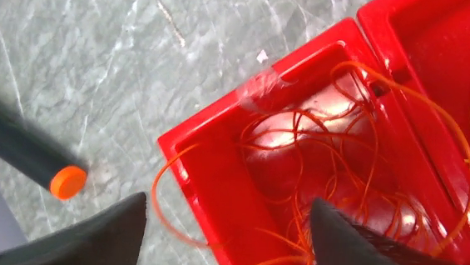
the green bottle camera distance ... No green bottle in this image
distance camera to the orange cap ... 29.2 cm
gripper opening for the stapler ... No stapler in view
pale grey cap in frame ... False
